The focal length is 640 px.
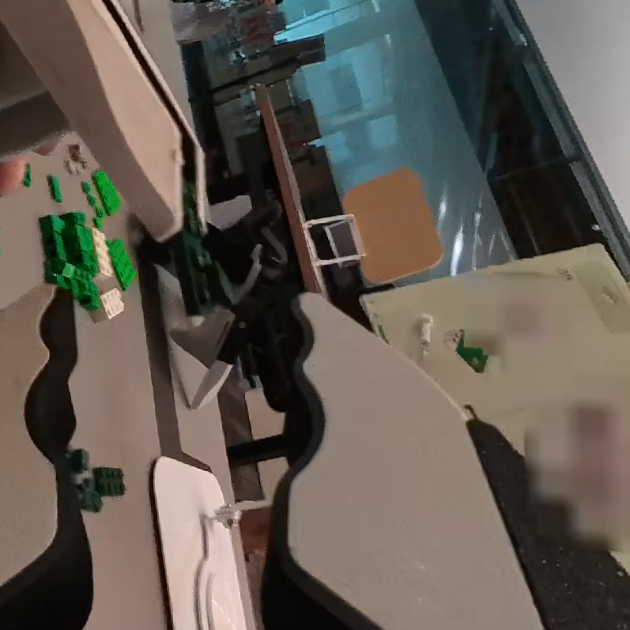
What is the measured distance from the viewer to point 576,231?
4317 millimetres

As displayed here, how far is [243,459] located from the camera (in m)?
2.081

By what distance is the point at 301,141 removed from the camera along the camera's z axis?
4.927 meters

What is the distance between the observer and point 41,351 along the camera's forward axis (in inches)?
3.81

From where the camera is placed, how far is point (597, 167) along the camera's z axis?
14.372 ft

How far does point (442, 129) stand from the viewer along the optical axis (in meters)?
4.743

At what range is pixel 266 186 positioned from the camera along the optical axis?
7.253 feet

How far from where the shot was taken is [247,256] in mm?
536
